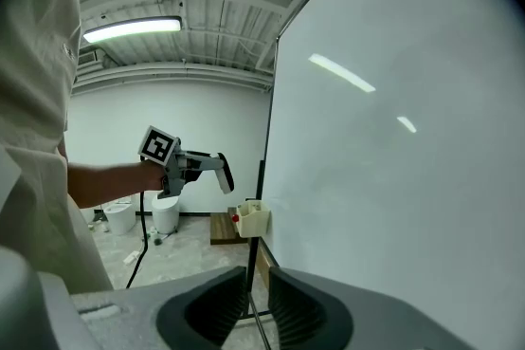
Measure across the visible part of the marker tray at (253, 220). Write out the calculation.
Actual span ≈ 10.6 cm
Edges: (238, 219), (268, 219)
Span in pixels = 268 - 238 = 30 px
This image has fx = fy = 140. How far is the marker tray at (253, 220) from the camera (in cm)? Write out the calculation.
Distance = focal length · actual span / span in pixels = 140 · 10.6 / 30 = 49.5 cm
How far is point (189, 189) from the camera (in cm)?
250.4
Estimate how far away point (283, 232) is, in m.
0.407
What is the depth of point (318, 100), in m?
0.259
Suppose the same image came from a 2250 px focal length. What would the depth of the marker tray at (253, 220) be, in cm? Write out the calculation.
Distance = focal length · actual span / span in pixels = 2250 · 10.6 / 30 = 795.0 cm
